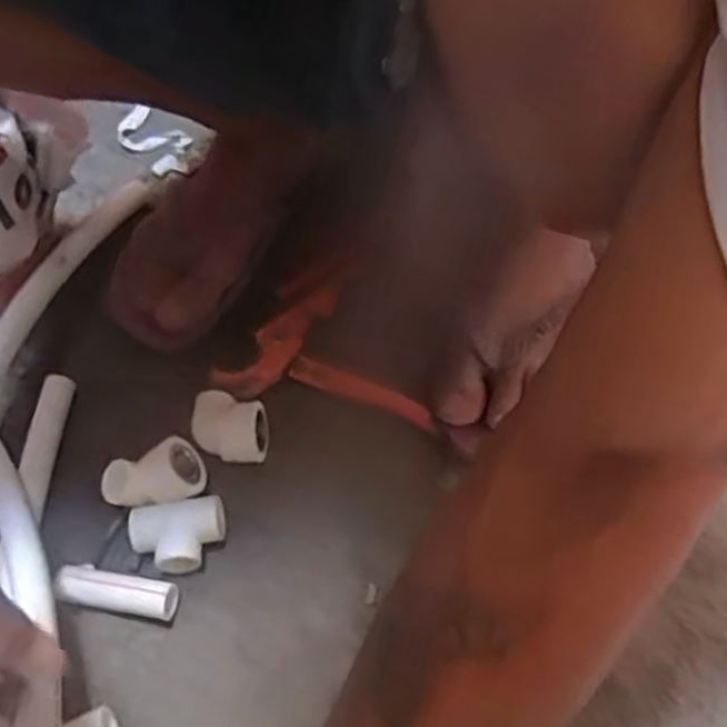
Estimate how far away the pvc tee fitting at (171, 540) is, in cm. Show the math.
Edges: (127, 534), (225, 534)
Real size ≈ 5.9 cm
Apparent size = 225 - 127 = 98 px
Focal length ≈ 800 px
Distance = focal length * real size / apparent size = 800 * 5.9 / 98 = 48.2 cm
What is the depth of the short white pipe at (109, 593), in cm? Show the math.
Edges: (54, 580), (178, 605)
Real size ≈ 7.4 cm
Apparent size = sqrt((178 - 54)^2 + (605 - 580)^2) = 126 px
Distance = focal length * real size / apparent size = 800 * 7.4 / 126 = 47.0 cm
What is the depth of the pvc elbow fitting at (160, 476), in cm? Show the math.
Edges: (100, 488), (204, 462)
Real size ≈ 6.7 cm
Apparent size = sqrt((204 - 100)^2 + (488 - 462)^2) = 107 px
Distance = focal length * real size / apparent size = 800 * 6.7 / 107 = 50.1 cm
